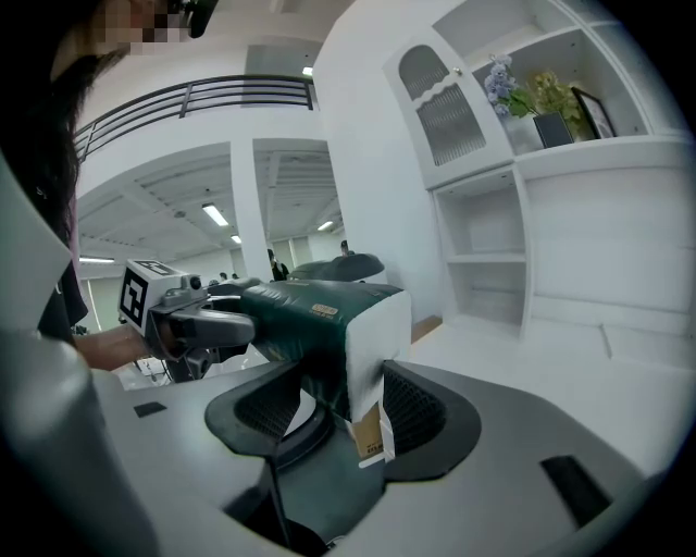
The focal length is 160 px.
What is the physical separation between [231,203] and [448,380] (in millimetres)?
3682

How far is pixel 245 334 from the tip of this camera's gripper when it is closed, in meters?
0.088

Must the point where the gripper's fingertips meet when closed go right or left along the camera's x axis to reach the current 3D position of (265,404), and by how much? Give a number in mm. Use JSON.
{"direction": "left", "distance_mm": 35}

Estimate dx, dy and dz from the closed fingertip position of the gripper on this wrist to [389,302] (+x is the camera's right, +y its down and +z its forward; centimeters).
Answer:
(3.5, -3.7, 0.0)

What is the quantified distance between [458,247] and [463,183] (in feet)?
0.826

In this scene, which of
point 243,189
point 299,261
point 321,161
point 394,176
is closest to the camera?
point 394,176

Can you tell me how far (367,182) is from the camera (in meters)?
1.149

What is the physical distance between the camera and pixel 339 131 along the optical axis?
1.238m

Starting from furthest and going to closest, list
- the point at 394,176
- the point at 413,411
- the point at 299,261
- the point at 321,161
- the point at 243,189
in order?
the point at 299,261 → the point at 321,161 → the point at 243,189 → the point at 394,176 → the point at 413,411

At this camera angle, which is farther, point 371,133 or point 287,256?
point 287,256

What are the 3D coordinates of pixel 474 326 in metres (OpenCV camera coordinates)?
(0.449, 0.170, 0.484)

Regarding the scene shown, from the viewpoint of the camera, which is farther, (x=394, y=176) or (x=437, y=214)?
(x=394, y=176)

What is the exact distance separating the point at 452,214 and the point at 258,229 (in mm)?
1355

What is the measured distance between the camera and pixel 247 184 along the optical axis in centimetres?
117.8

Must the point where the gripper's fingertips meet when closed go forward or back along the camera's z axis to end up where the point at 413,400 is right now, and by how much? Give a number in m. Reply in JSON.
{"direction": "back", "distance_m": 0.038}

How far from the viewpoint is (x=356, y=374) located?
8.7 centimetres

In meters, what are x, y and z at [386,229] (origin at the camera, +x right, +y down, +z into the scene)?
(0.275, -0.345, 1.103)

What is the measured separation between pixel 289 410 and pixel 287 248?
426.1 centimetres

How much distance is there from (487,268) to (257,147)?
2130 mm

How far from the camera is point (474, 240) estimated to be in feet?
2.019

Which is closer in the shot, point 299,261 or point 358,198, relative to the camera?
point 358,198

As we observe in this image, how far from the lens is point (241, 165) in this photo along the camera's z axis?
1.136m

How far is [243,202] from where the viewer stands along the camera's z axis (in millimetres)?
1175

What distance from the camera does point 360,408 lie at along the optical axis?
9.3 cm

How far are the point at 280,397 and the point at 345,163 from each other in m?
1.671

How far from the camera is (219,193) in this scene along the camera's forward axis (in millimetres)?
2118

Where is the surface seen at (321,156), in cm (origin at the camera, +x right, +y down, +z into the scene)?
(-38.0, -181.0, 209.2)
